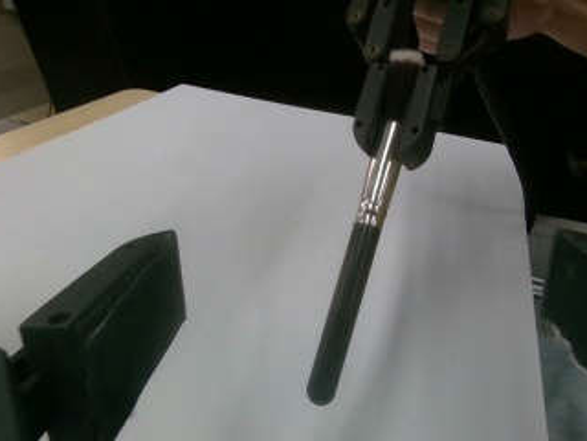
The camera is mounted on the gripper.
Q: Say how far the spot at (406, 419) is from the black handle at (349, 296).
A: 94 mm
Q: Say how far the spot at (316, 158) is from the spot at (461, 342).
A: 259 mm
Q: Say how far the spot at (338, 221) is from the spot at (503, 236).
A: 145 mm
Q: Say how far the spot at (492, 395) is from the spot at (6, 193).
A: 409 mm
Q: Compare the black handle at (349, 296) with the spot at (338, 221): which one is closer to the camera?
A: The black handle at (349, 296)
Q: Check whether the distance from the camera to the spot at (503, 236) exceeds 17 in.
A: Nope
